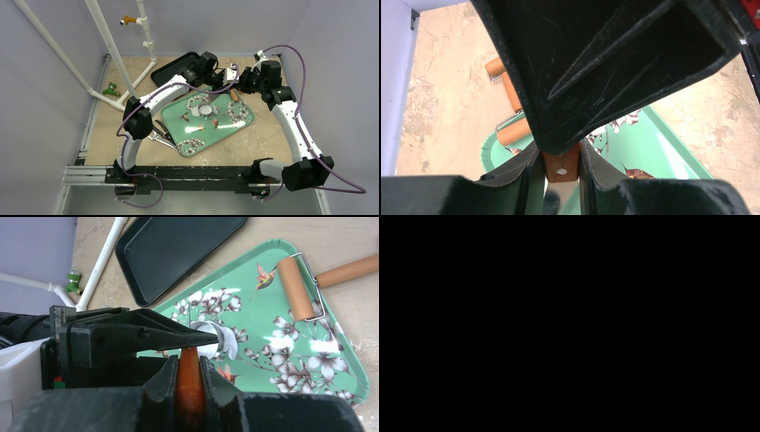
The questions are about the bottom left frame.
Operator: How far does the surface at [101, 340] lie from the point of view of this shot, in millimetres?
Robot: The depth is 111 mm.
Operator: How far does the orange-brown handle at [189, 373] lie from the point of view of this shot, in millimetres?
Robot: The depth is 105 mm.
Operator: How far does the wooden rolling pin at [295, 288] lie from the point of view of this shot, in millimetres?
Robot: The depth is 314 mm.
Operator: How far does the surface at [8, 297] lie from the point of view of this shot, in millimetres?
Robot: The depth is 625 mm.
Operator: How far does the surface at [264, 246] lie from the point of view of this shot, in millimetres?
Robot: The depth is 366 mm.
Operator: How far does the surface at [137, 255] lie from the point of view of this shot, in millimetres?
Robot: The depth is 551 mm.
